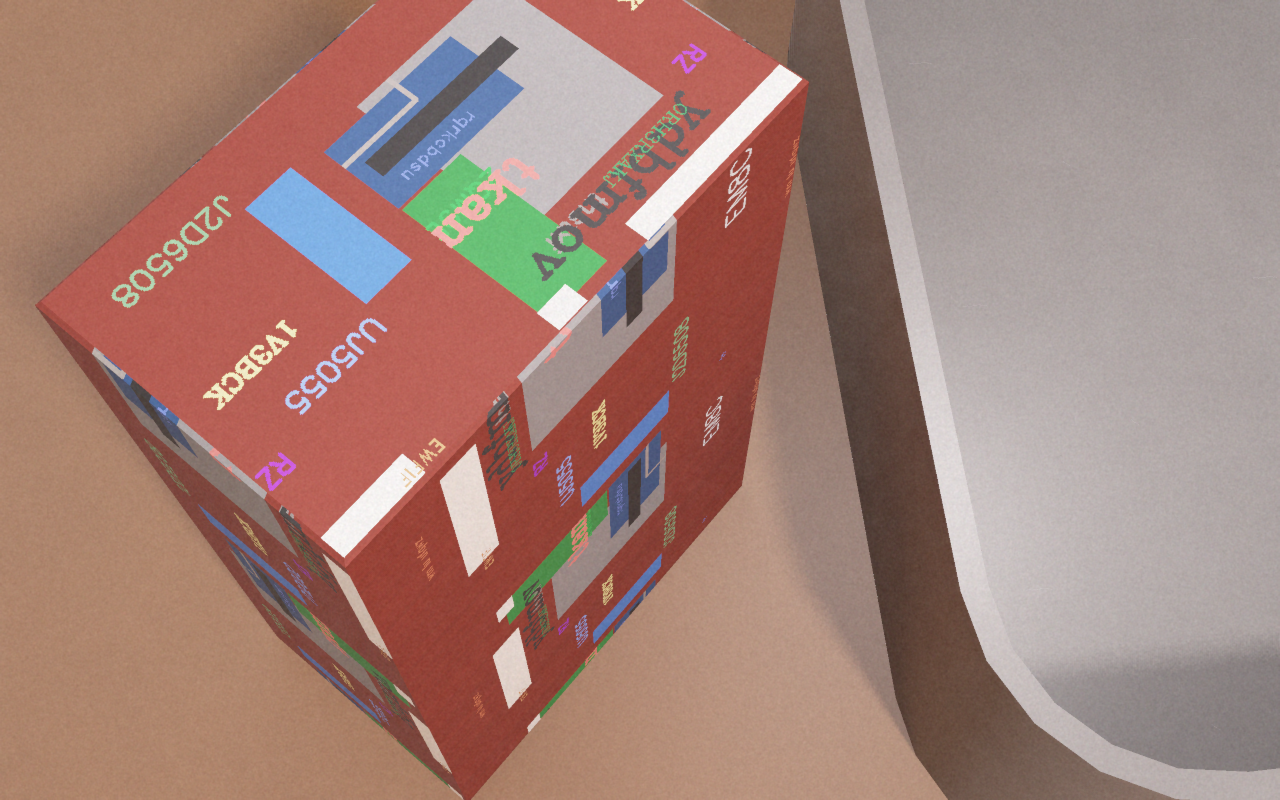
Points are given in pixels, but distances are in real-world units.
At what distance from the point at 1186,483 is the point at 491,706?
0.177m

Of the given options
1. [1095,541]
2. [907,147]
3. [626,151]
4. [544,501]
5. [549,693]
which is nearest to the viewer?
[626,151]

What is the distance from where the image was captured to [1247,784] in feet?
0.886

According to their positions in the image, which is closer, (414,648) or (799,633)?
(414,648)

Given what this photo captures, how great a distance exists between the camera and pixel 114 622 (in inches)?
14.26

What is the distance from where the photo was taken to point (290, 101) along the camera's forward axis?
0.228 meters

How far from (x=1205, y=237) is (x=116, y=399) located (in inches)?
11.13

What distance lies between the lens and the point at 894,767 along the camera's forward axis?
349mm

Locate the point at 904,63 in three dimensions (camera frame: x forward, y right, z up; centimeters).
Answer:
(42.5, 7.1, 9.1)

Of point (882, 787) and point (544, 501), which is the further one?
point (882, 787)

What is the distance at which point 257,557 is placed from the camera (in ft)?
0.857

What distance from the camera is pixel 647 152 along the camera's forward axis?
0.224 meters

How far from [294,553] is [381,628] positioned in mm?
16

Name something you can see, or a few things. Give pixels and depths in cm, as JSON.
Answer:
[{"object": "box", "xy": [458, 342], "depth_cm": 21.2}]

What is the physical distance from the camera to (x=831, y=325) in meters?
0.390

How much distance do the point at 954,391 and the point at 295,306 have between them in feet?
0.690

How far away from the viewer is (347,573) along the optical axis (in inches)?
7.93

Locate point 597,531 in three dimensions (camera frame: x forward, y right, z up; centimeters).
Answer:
(29.1, -0.8, -2.4)
